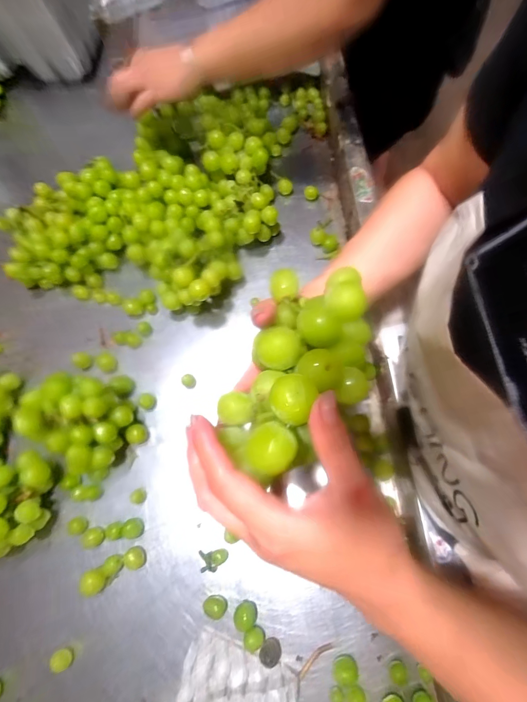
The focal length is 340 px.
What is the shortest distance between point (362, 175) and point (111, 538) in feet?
2.033

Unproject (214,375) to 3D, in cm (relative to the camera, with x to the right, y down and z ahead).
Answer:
(-6.8, 4.1, 53.6)

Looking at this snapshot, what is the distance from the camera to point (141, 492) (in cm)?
48.1

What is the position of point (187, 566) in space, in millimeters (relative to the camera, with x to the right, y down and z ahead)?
(-92, 280, 436)

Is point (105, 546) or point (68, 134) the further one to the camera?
point (68, 134)

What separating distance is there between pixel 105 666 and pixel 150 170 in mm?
673

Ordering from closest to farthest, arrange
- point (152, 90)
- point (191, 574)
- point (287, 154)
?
1. point (191, 574)
2. point (152, 90)
3. point (287, 154)

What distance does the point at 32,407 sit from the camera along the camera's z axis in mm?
446

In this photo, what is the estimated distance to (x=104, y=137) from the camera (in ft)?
2.726

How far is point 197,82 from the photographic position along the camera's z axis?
51.5 cm

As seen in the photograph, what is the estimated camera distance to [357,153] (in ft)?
1.704

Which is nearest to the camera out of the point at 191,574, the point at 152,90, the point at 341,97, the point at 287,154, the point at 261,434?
the point at 261,434

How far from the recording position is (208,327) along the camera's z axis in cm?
55.6

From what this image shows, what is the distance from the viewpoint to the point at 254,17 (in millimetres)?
445

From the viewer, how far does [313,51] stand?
17.88 inches

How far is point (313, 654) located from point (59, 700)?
1.011 ft

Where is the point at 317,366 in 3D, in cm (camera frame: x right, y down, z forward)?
(3.4, 1.0, 19.6)

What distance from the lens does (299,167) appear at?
0.637 metres

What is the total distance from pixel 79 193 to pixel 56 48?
0.344 meters

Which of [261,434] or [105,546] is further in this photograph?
[105,546]

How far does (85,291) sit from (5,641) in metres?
0.499

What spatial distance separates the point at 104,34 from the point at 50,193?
16.15 inches

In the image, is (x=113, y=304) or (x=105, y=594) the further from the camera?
(x=113, y=304)
